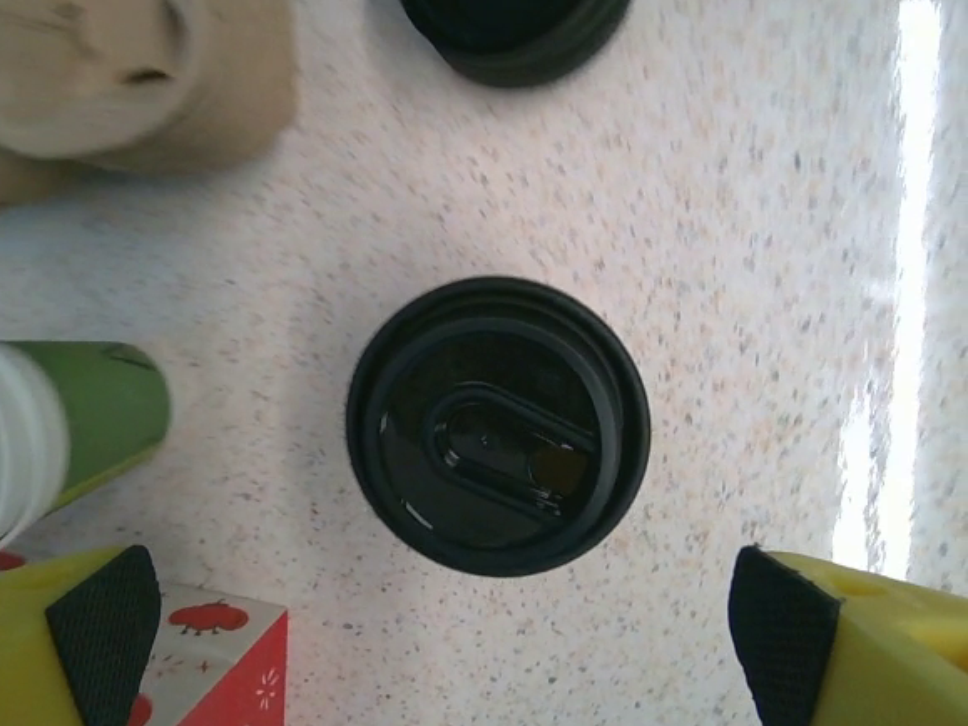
(1) Determine whether the red box at (216, 676) must be displaced right or left in the image frame to align with the gripper.
Solution: Right.
(2) is the robot hand on the right or left of the brown pulp cup carrier at (82, 61) in this shot?
Solution: Right.
(3) To move away from the brown pulp cup carrier at (82, 61), should the gripper go up or down in the image?
Solution: Down.
(4) In the frame, which way do you look from the red box at (216, 676) to find the brown pulp cup carrier at (82, 61): down or up?
Solution: Up.
